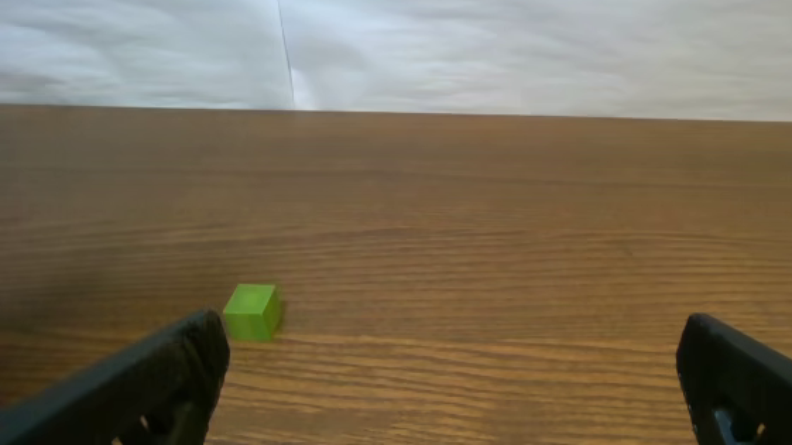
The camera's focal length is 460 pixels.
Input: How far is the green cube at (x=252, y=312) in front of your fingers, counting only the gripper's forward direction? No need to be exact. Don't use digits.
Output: six inches
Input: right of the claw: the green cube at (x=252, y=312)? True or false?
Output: false
